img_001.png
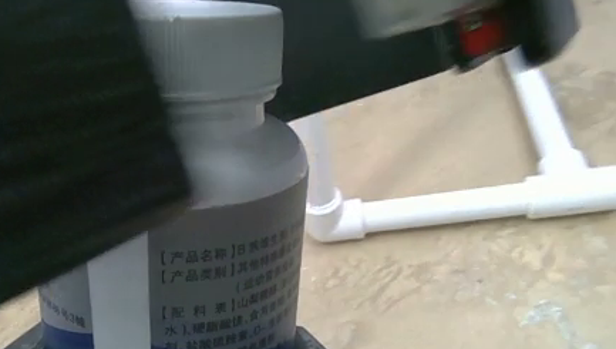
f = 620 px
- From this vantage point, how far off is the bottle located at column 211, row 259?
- 94 millimetres
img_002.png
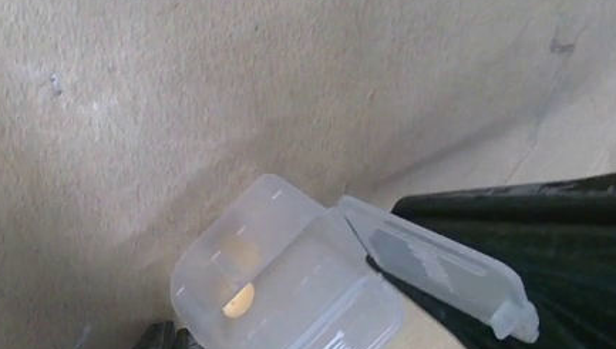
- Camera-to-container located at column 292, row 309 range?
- 140 millimetres
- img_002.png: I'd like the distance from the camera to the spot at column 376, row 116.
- 159 millimetres
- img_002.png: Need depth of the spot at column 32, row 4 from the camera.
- 96 millimetres
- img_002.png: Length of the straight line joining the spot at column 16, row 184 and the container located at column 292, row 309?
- 67 millimetres
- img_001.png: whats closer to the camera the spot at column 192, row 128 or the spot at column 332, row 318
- the spot at column 192, row 128
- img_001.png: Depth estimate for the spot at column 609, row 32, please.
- 674 millimetres
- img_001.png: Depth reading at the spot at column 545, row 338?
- 456 millimetres
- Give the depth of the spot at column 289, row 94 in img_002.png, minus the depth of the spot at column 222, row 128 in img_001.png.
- 45 millimetres
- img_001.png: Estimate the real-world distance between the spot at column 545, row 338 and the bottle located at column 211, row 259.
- 417 millimetres
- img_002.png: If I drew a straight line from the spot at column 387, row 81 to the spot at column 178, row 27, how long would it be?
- 60 millimetres
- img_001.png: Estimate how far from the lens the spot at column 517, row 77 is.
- 618 millimetres
